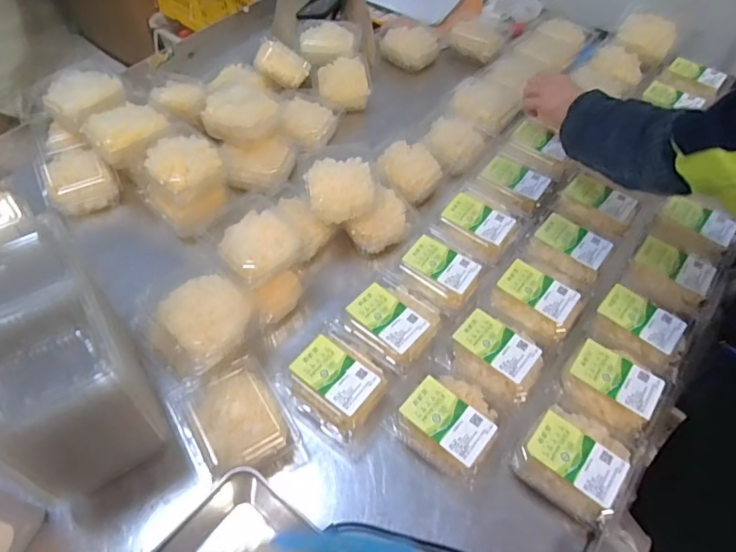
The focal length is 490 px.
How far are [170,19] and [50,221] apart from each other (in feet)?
4.536

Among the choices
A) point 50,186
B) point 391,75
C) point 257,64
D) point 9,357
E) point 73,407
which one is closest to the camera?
point 73,407

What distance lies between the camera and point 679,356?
25.28 inches

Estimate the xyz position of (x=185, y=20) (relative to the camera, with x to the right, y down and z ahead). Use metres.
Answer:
(-0.600, -0.837, 1.620)

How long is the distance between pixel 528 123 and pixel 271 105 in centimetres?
44.4

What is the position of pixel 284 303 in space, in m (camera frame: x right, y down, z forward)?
(-0.119, 0.039, 0.700)

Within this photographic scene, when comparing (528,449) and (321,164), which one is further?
(321,164)

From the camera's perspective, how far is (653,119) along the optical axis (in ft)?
1.900

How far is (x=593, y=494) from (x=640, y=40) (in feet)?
3.108

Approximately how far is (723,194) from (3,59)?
1.716 m

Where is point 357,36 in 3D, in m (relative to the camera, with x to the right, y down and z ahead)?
(-0.022, -0.506, 1.044)

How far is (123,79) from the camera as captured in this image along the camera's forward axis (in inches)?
34.42

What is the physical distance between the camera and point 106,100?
2.719 ft

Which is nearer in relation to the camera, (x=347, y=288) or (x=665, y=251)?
(x=665, y=251)

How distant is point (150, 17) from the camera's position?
1617 millimetres

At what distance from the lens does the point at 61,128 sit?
0.850 m

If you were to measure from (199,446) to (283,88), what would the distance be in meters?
0.693

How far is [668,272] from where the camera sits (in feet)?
2.269

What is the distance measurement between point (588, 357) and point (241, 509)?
440 mm

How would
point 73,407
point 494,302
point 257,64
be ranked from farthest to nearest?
point 257,64
point 494,302
point 73,407

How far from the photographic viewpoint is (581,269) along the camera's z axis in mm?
705

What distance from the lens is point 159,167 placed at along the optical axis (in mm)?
733

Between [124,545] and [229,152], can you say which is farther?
[229,152]
